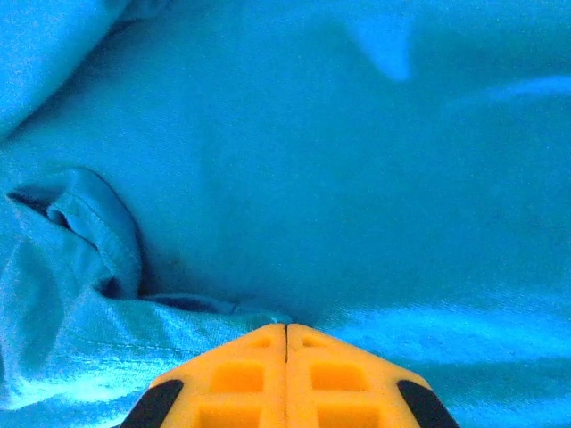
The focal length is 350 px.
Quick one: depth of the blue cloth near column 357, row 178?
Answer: About 0.098 metres.
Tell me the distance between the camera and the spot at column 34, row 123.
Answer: About 0.140 metres.
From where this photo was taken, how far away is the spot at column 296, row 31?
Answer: About 0.096 metres.
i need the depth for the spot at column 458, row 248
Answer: About 0.091 metres.
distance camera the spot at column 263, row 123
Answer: About 0.105 metres.
